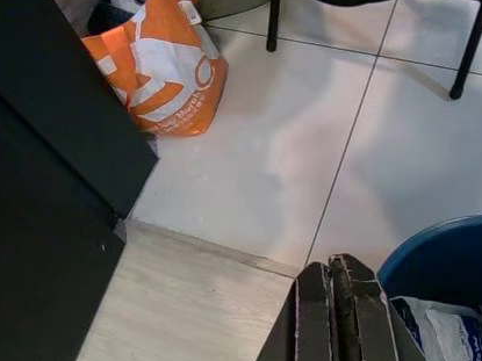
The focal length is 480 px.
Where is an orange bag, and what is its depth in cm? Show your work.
Position in the image: (160, 63)
Edge pixels: (99, 65), (190, 6)
Apparent size = sqrt((190 - 99)^2 + (65 - 6)^2) = 108 px
Actual size ≈ 17.9 cm
Distance = focal length * actual size / apparent size = 480 * 17.9 / 108 = 79.6 cm
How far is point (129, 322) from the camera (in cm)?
81.5
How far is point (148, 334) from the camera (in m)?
0.80
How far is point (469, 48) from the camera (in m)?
0.86
